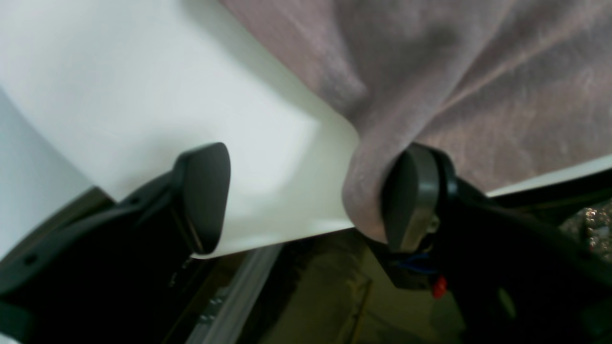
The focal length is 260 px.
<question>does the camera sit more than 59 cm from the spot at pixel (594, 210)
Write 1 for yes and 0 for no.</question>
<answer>0</answer>
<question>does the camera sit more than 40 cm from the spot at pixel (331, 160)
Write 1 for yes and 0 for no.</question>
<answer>0</answer>
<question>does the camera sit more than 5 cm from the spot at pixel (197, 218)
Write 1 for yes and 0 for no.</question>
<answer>1</answer>
